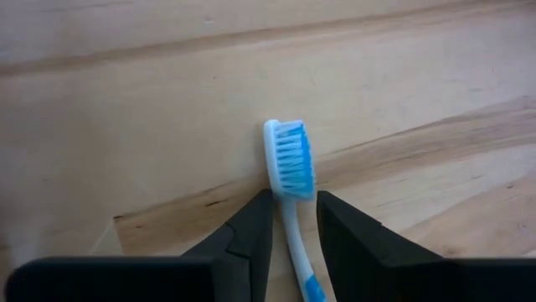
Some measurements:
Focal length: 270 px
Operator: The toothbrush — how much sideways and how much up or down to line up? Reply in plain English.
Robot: I'd say 0.4 cm left and 2.3 cm up.
